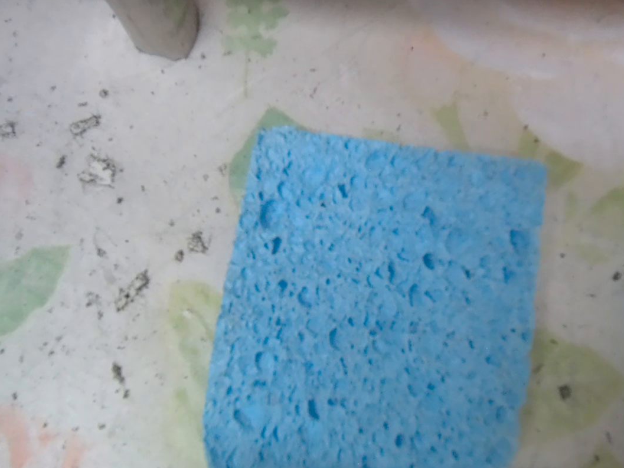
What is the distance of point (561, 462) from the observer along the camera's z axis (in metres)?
0.088

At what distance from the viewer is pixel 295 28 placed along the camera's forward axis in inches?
5.37

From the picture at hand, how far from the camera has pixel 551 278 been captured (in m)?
0.103

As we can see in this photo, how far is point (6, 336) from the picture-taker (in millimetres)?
115

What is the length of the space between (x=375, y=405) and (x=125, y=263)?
0.262ft

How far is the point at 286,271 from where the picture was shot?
9.5 cm

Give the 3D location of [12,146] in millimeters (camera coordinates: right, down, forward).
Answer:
(-90, -24, 134)

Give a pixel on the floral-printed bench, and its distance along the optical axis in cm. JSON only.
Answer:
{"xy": [5, 343], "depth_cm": 11.5}

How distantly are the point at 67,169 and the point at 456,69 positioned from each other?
4.77 inches

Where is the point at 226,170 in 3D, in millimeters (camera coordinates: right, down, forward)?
(-24, -16, 123)

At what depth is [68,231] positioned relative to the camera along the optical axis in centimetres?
12.3

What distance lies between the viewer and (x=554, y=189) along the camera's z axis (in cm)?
11.0

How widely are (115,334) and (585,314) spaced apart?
0.419 feet

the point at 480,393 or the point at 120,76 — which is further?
the point at 120,76

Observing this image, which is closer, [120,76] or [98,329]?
[98,329]

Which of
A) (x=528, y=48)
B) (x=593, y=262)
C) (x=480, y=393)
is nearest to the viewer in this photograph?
(x=480, y=393)

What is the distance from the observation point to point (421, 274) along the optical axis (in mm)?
92

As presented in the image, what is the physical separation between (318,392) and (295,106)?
0.266ft
